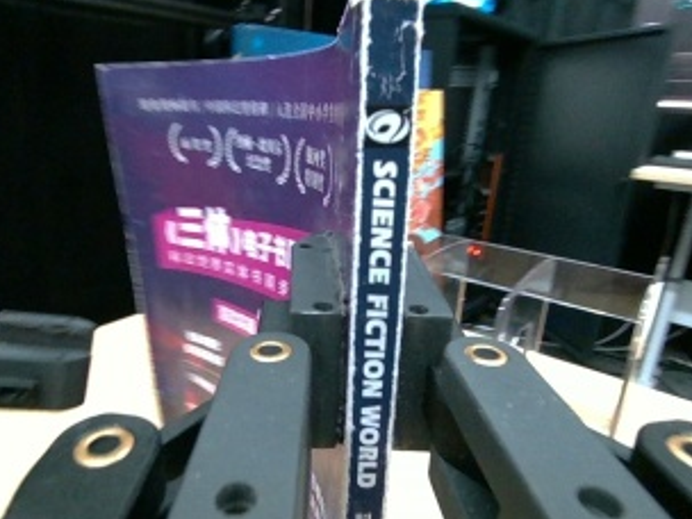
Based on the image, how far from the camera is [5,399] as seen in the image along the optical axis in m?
0.173

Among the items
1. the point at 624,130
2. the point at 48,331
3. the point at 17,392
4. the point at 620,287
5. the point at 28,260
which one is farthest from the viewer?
the point at 624,130

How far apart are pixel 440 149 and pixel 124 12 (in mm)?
902

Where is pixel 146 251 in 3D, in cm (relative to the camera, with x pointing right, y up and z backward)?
(-8.8, 0.4, -21.3)

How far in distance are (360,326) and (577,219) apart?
176.7 centimetres

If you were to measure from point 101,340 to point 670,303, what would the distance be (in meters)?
1.717

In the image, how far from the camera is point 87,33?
1034 mm

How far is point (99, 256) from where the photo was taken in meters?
1.192

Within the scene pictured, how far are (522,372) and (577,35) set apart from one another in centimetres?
205.6

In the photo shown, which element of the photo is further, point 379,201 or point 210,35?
point 210,35

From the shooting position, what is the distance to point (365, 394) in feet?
0.253

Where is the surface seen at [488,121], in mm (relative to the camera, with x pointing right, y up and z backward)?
(559, 546, -2003)

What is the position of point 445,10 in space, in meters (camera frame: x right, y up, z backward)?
(0.280, 0.711, -1.429)

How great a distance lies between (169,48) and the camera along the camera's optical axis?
1.199 metres

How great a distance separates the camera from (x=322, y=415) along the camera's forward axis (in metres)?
0.082

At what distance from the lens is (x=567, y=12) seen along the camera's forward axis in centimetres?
179.5

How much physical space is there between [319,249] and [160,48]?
1.272 m

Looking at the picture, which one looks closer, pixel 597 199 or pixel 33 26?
pixel 33 26

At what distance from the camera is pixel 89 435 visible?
0.053m

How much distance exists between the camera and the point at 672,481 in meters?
0.054

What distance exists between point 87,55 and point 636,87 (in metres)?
1.434

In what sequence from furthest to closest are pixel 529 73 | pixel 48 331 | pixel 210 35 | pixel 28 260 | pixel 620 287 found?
pixel 529 73 → pixel 210 35 → pixel 28 260 → pixel 620 287 → pixel 48 331

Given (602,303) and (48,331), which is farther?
(602,303)
